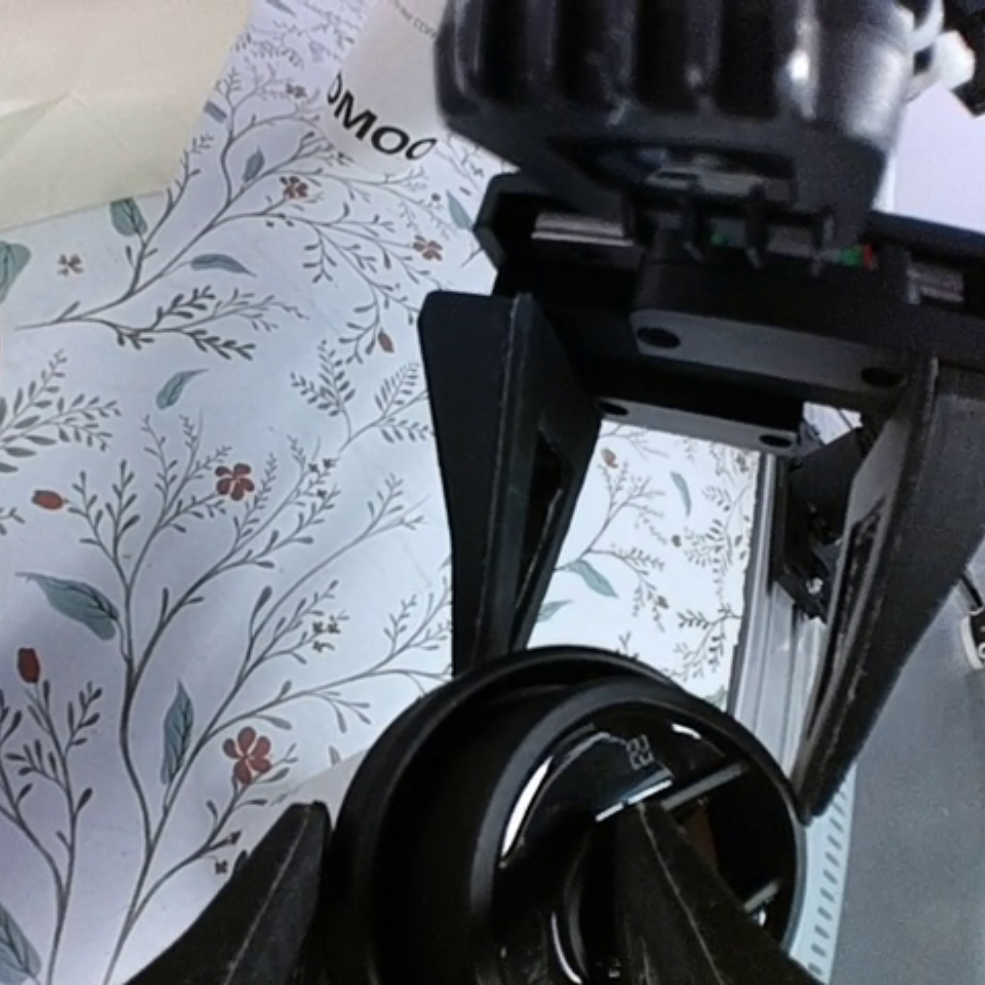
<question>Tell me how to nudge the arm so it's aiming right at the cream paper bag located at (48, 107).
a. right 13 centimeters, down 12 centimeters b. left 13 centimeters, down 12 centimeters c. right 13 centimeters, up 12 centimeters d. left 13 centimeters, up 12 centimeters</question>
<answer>d</answer>
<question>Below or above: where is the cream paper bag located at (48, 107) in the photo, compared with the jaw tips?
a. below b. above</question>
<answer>b</answer>
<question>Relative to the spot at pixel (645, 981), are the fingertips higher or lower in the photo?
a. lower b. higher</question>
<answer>b</answer>
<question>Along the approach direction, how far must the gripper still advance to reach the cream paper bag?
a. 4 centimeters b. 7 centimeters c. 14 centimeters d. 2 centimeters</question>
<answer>c</answer>
